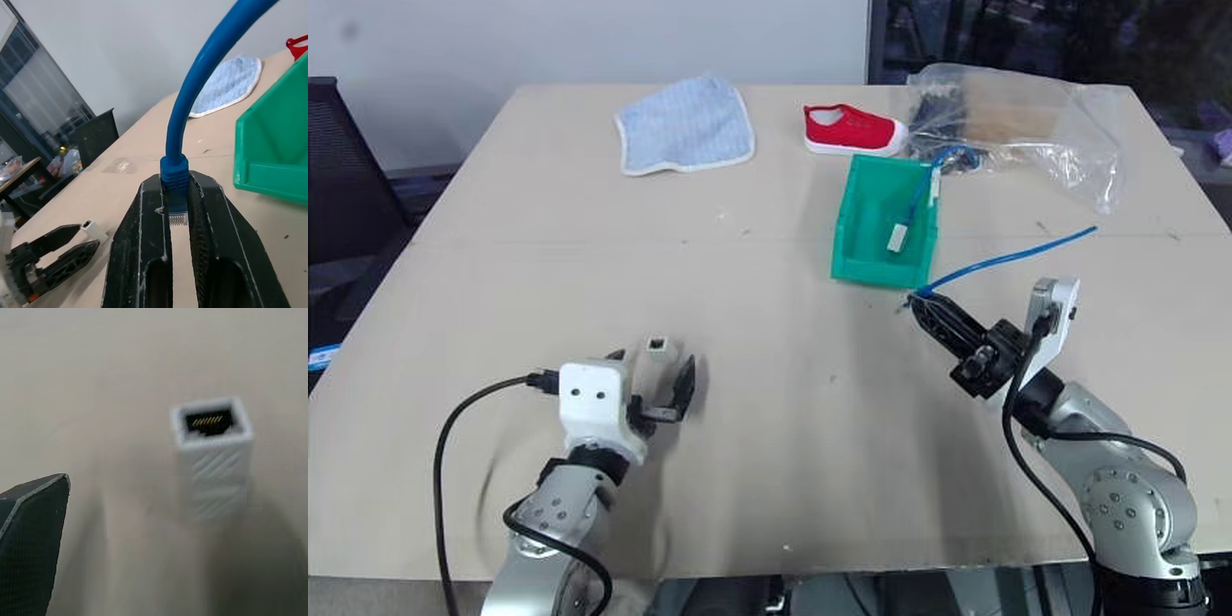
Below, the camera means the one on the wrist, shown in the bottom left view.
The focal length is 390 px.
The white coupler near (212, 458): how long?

Around 3.4 cm

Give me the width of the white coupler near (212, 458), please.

Around 1.9 cm

